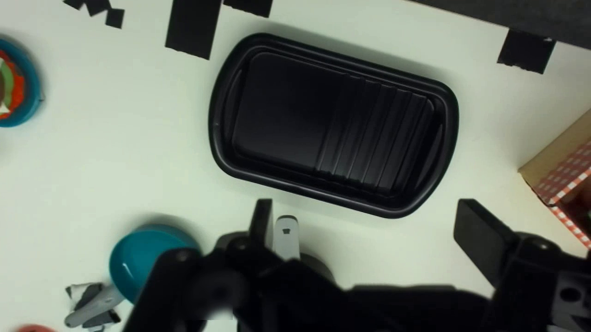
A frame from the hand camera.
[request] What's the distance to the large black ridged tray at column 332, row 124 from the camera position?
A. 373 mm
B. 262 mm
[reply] A
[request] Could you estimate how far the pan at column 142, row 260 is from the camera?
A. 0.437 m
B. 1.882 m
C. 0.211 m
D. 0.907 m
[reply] A
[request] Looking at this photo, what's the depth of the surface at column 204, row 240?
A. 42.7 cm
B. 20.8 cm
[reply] A
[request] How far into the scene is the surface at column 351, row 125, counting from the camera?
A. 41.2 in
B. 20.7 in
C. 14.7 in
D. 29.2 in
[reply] C
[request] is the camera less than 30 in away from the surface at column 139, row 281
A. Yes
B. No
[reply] A
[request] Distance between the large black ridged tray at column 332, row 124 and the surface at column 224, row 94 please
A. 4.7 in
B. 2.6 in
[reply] A
